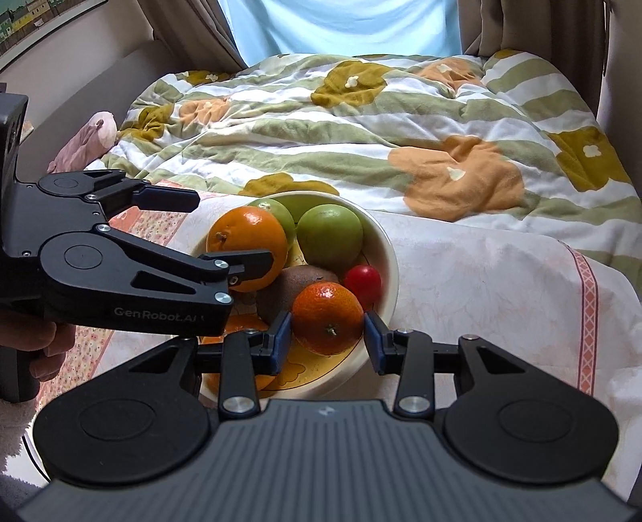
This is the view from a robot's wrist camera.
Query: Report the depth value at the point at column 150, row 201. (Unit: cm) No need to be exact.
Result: 19 cm.
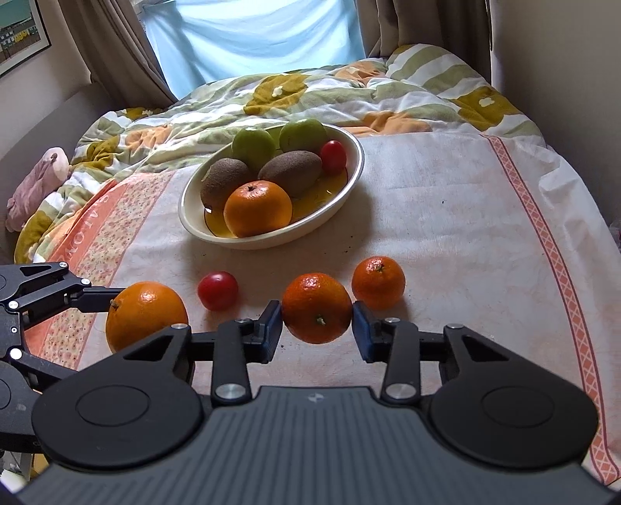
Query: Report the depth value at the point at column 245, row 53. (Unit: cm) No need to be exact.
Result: 131 cm.
